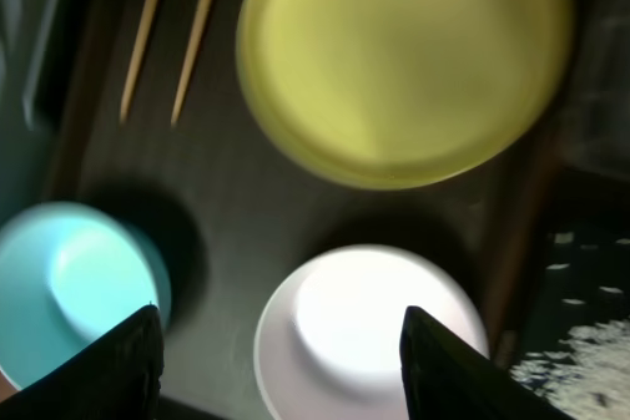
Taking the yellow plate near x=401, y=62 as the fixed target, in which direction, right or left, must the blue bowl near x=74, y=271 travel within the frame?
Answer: Right.
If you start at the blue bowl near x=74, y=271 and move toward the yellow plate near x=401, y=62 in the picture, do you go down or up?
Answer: Up.
